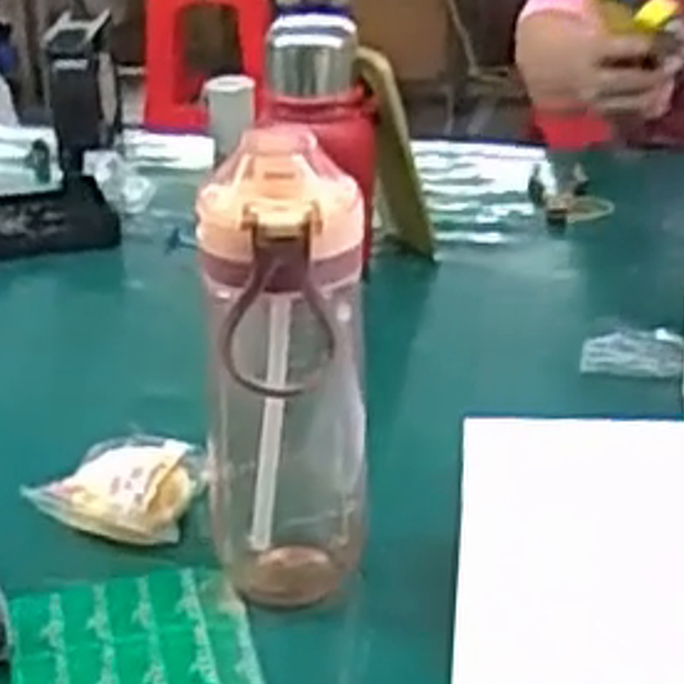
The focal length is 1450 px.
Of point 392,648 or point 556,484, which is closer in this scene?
point 392,648

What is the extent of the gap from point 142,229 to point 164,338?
0.21 m

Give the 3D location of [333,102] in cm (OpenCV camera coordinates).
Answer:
(-0.6, -17.1, 103.1)

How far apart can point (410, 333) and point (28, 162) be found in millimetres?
470

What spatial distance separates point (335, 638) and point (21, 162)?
73.0 centimetres

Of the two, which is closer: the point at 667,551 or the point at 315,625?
the point at 315,625

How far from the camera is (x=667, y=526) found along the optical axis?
78.3 centimetres

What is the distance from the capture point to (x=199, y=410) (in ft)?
2.77

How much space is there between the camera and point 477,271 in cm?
108.2

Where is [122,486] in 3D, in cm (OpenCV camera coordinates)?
(-10.9, 7.2, 73.6)

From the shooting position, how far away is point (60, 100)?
1322 mm

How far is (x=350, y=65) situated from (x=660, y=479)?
410 millimetres

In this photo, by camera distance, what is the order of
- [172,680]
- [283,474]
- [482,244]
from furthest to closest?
[482,244] > [283,474] > [172,680]

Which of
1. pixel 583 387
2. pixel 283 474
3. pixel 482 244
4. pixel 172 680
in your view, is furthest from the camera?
pixel 482 244

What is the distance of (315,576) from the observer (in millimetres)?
710

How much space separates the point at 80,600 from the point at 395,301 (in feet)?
1.36

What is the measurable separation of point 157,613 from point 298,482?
106 millimetres

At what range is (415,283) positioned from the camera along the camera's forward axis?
106.5cm

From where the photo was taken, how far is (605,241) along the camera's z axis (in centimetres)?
112.1

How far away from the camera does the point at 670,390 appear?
34.86 inches

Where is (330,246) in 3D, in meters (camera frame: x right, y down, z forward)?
(-0.005, -0.041, 0.620)

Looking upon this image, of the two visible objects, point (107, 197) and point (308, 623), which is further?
point (107, 197)

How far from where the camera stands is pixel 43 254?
1122mm
